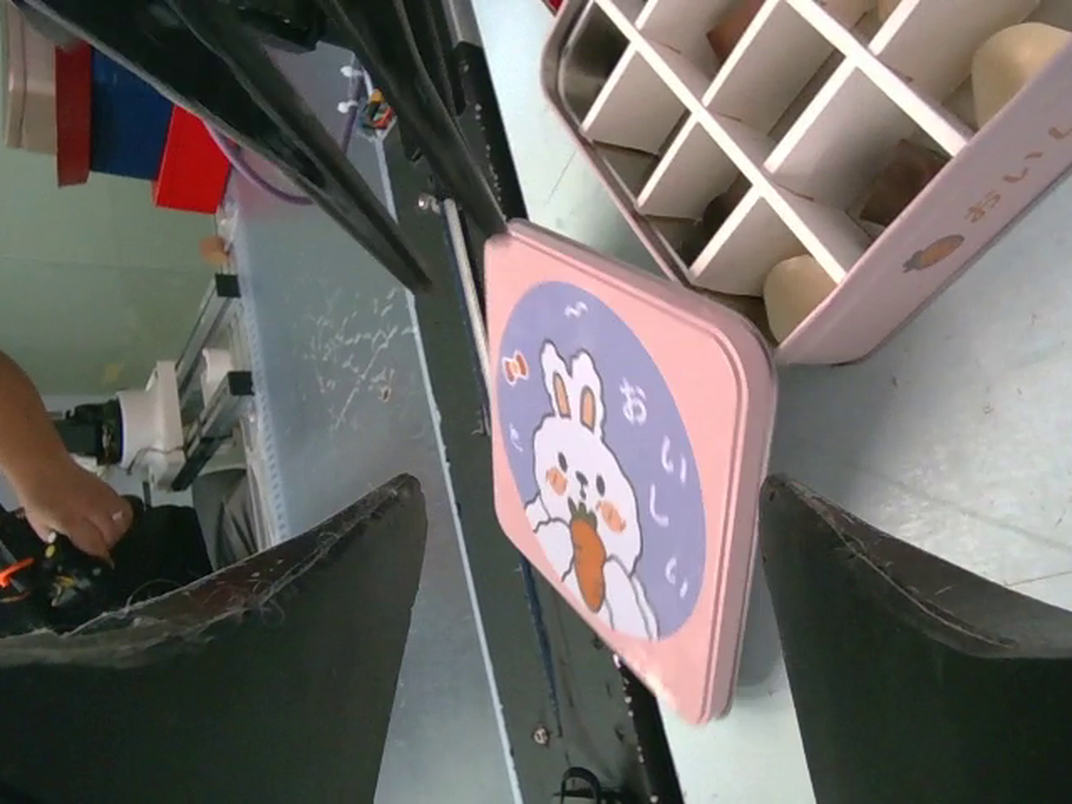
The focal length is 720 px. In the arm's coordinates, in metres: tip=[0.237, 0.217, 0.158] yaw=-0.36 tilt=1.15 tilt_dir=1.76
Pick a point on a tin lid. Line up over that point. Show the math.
Tin lid: pixel (632, 389)
Spot straight below the gripper: (926, 455)
Offset right in the picture ≈ -0.084 m
Offset up in the picture ≈ 0.024 m
Picture right, in the arm's axes = (cos(yaw), sin(yaw)) = (cos(-0.36), sin(-0.36)) = (0.936, -0.352)
Picture up, in the arm's axes = (-sin(yaw), cos(yaw)) = (0.352, 0.936)
Move = offset right · picture right + offset up · picture up = -0.084 · (0.936, -0.352) + 0.024 · (0.352, 0.936) = (-0.070, 0.052) m
Target = tip + move = (0.237, 0.217) + (-0.070, 0.052) = (0.167, 0.269) m
Distance to move = √((-0.070)² + 0.052²) = 0.087 m
Lined up already (within 0.02 m)? 0.087 ≥ 0.02, so no
